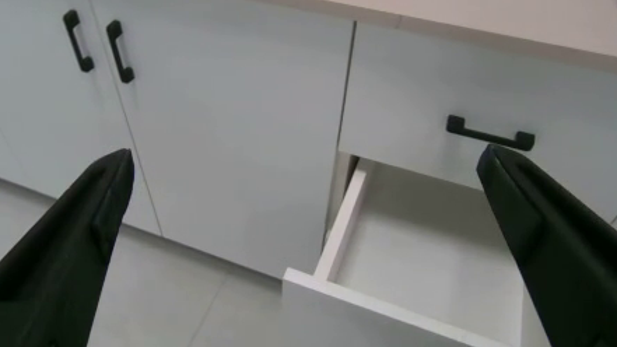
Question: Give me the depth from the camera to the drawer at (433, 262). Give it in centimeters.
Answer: 77.1

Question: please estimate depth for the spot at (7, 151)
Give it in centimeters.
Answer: 101.1

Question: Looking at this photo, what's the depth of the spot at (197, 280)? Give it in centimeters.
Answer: 107.3

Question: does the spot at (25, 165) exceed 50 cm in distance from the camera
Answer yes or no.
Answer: Yes

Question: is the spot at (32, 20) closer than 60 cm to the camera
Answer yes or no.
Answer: No

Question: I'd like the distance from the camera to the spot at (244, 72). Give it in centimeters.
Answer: 64.1

